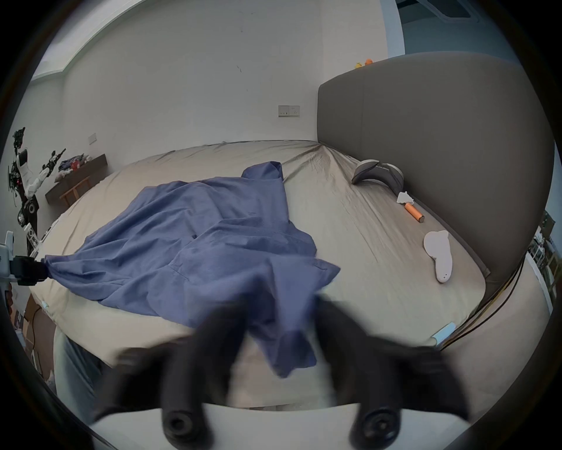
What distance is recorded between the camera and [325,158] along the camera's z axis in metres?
0.746

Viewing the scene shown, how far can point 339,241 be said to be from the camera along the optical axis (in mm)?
284

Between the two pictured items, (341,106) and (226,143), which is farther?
(226,143)

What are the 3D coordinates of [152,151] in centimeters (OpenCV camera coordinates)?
(-122.6, -70.0, 116.3)

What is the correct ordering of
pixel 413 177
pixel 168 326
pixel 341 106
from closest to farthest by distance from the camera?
pixel 168 326, pixel 413 177, pixel 341 106

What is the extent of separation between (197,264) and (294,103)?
1.421m

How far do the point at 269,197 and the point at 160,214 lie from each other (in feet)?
0.881

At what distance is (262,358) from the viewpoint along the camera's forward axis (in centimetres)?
14.4

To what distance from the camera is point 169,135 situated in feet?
3.675

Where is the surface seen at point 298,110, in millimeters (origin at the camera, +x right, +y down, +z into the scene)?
(144, -951, 1163)

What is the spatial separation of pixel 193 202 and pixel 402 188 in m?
0.587

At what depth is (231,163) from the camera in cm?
70.7

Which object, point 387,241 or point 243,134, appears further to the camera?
point 243,134

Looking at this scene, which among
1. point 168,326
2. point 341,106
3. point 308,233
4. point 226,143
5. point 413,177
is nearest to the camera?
point 168,326

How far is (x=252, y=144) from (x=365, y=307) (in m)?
1.197

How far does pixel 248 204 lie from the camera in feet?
1.187

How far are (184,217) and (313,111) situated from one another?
53.38 inches

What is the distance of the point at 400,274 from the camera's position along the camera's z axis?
0.713ft

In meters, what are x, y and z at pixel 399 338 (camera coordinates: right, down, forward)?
(0.147, 0.140, 0.139)

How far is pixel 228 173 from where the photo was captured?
1.922ft

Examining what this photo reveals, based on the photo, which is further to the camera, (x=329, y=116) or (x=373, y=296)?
(x=329, y=116)

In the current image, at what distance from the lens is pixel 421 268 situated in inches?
8.67

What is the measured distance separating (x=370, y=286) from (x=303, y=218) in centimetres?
18.5
